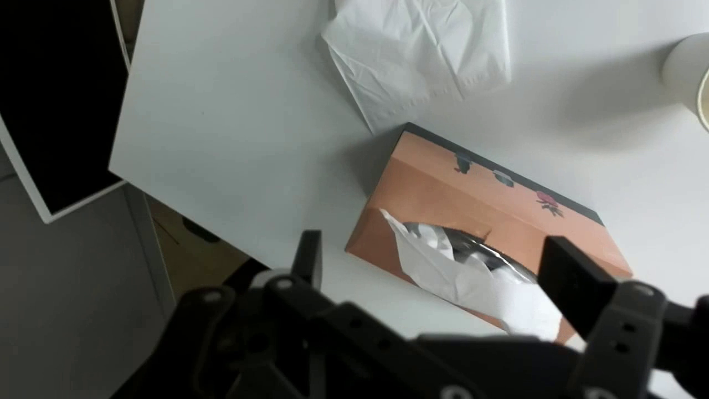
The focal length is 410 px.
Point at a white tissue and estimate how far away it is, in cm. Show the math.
Location: (419, 50)
Endpoints: (337, 66), (509, 66)
Size in the image = 509 - 337 = 172 px
Physical size ≈ 17.6 cm
Distance = focal length · physical size / size in the image = 410 · 17.6 / 172 = 42.0 cm
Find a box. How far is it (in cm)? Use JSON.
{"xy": [446, 189], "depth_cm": 35.7}
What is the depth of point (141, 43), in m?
0.51
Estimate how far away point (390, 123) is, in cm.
47.0
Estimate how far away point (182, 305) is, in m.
0.10
